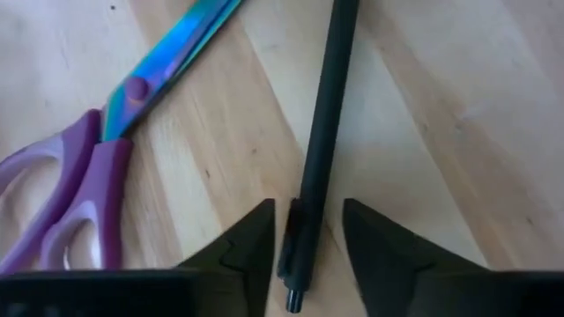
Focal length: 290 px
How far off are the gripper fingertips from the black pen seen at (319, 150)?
2.4 cm
